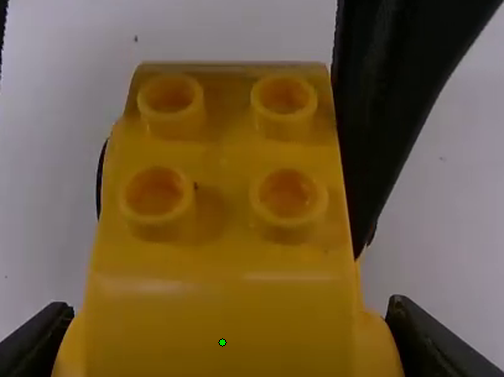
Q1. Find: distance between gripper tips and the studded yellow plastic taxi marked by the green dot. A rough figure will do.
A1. 4cm

